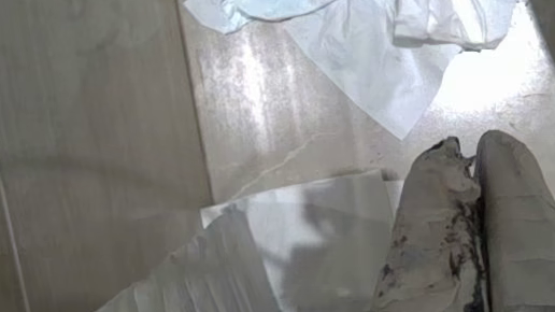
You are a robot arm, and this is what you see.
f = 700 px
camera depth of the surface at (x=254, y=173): 64.3 centimetres
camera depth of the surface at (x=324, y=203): 63.3 centimetres
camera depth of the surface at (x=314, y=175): 63.4 centimetres
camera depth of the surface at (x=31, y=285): 37.2 centimetres
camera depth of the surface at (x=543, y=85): 58.1 centimetres
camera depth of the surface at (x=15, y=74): 38.0 centimetres
